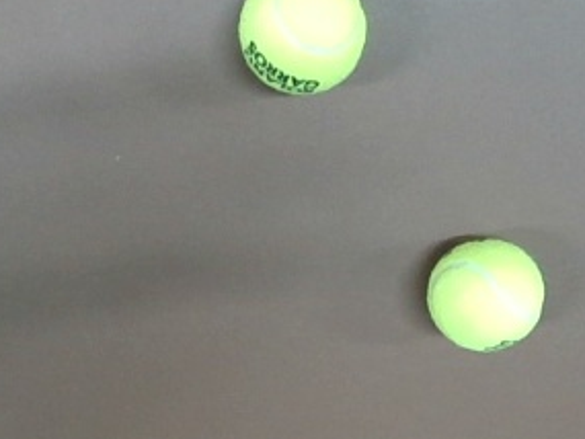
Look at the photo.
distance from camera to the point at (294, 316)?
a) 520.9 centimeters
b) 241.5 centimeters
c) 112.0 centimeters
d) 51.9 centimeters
d
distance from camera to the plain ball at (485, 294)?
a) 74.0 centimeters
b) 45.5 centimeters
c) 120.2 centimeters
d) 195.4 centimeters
b
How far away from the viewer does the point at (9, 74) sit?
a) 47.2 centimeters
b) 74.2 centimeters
a
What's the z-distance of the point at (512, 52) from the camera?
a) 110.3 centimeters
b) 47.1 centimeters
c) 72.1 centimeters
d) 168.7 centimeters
b
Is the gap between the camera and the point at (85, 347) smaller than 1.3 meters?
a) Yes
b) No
a
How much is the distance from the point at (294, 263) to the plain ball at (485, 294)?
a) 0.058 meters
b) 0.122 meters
b
